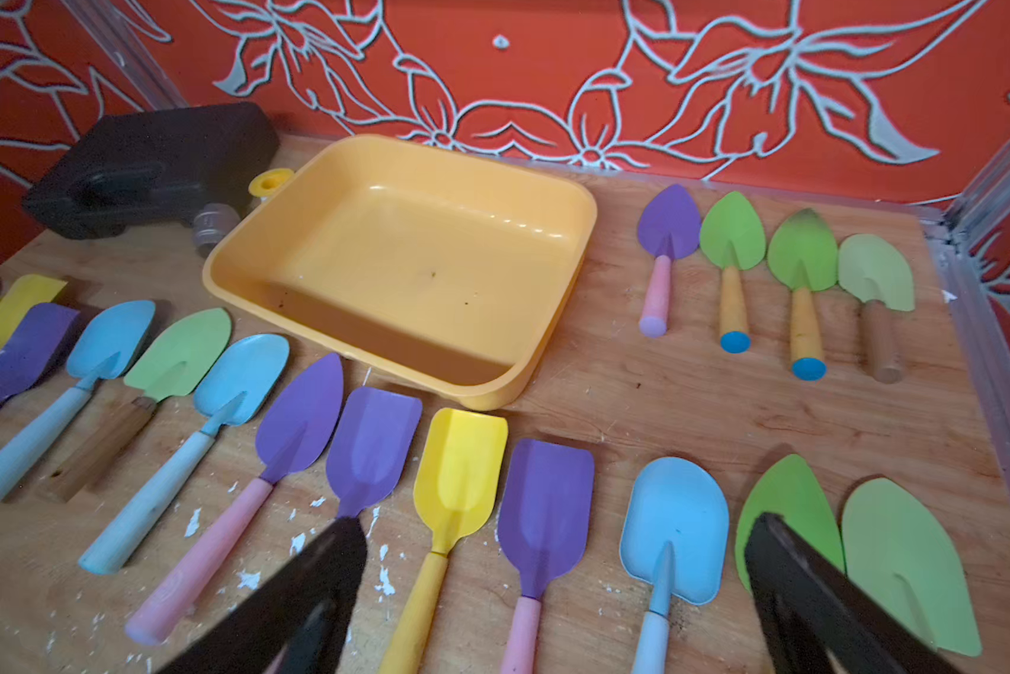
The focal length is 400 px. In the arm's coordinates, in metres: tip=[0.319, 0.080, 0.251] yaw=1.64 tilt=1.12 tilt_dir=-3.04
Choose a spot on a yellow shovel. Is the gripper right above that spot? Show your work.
Yellow shovel: pixel (456, 482)
Going straight down, the gripper lands at: (583, 604)
Gap right in the picture ≈ -0.102 m
Gap up in the picture ≈ 0.077 m
Picture right, in the arm's axes = (cos(yaw), sin(yaw)) = (cos(1.64), sin(1.64)) = (-0.069, 0.998)
Picture up, in the arm's axes = (-sin(yaw), cos(yaw)) = (-0.998, -0.069)
Move = gap right * picture right + gap up * picture up = -0.102 * (-0.069, 0.998) + 0.077 * (-0.998, -0.069) = (-0.070, -0.107) m
Goal = tip + move = (0.319, 0.080) + (-0.070, -0.107) = (0.249, -0.027) m
Distance to move = sqrt((-0.070)^2 + (-0.107)^2) = 0.128 m
Lined up (within 0.02 m)? 0.128 >= 0.02, so no
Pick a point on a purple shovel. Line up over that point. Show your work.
Purple shovel: pixel (547, 502)
Going straight down, the gripper lands at: (583, 604)
Gap right in the picture ≈ -0.027 m
Gap up in the picture ≈ 0.061 m
Picture right, in the arm's axes = (cos(yaw), sin(yaw)) = (cos(1.64), sin(1.64)) = (-0.069, 0.998)
Picture up, in the arm's axes = (-sin(yaw), cos(yaw)) = (-0.998, -0.069)
Move = gap right * picture right + gap up * picture up = -0.027 * (-0.069, 0.998) + 0.061 * (-0.998, -0.069) = (-0.059, -0.031) m
Goal = tip + move = (0.319, 0.080) + (-0.059, -0.031) = (0.260, 0.049) m
Distance to move = sqrt((-0.059)^2 + (-0.031)^2) = 0.067 m
Lined up before moving (within 0.02 m)? 0.067 >= 0.02, so no
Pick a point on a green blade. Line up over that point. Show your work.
Green blade: pixel (732, 235)
Going straight down, the gripper lands at: (583, 604)
Gap right in the picture ≈ 0.185 m
Gap up in the picture ≈ 0.329 m
Picture right, in the arm's axes = (cos(yaw), sin(yaw)) = (cos(1.64), sin(1.64)) = (-0.069, 0.998)
Picture up, in the arm's axes = (-sin(yaw), cos(yaw)) = (-0.998, -0.069)
Move = gap right * picture right + gap up * picture up = 0.185 * (-0.069, 0.998) + 0.329 * (-0.998, -0.069) = (-0.341, 0.162) m
Goal = tip + move = (0.319, 0.080) + (-0.341, 0.162) = (-0.022, 0.242) m
Distance to move = sqrt((-0.341)^2 + 0.162^2) = 0.378 m
Lined up before moving (within 0.02 m)? 0.378 >= 0.02, so no
